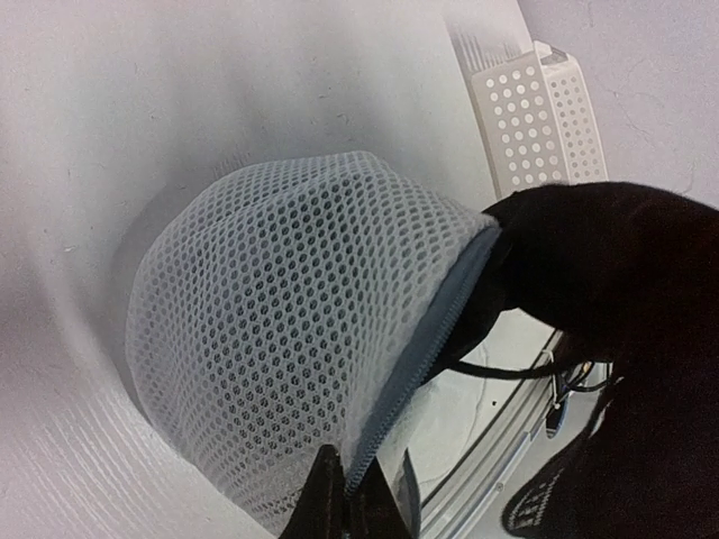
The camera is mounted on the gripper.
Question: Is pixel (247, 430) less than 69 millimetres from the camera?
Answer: No

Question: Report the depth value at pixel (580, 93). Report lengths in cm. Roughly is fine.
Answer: Around 43 centimetres.

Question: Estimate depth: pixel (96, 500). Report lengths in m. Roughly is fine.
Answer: It's about 0.14 metres away.

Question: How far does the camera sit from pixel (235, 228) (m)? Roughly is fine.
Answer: The camera is 0.12 metres from pixel (235, 228).

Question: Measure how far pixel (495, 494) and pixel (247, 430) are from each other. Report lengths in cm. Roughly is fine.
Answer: Somewhere around 39 centimetres.

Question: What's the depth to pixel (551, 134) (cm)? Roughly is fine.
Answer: That's 32 centimetres.

